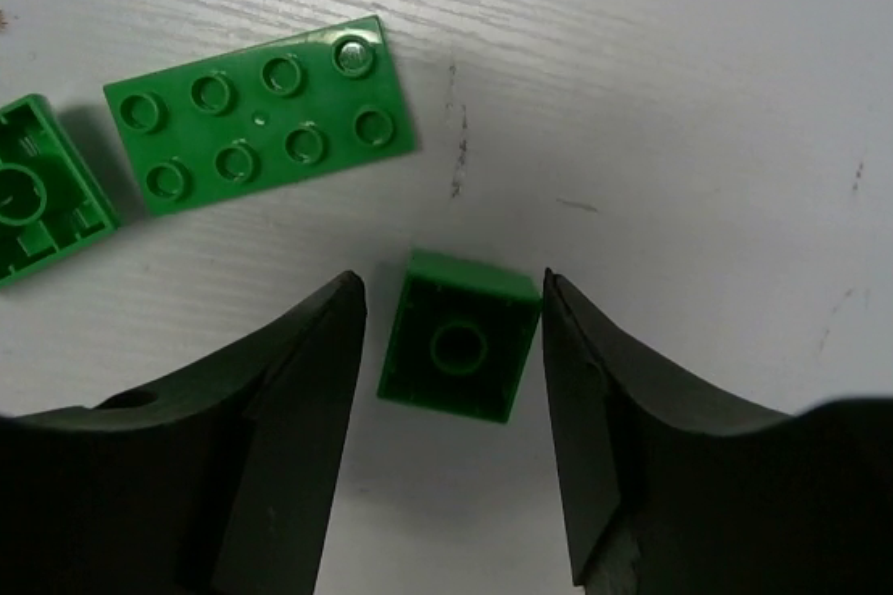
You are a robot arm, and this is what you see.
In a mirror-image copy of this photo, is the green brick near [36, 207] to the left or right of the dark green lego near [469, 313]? Right.
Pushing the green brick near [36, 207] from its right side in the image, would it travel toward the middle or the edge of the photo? The edge.
